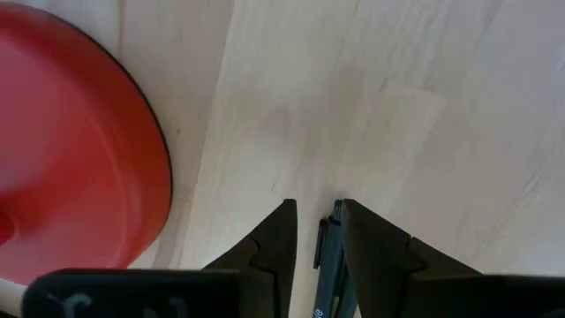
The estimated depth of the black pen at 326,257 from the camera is 14.6 cm.
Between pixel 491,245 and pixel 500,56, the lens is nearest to pixel 500,56.
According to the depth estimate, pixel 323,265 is 14.9 cm from the camera.
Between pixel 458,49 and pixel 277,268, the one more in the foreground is pixel 277,268.
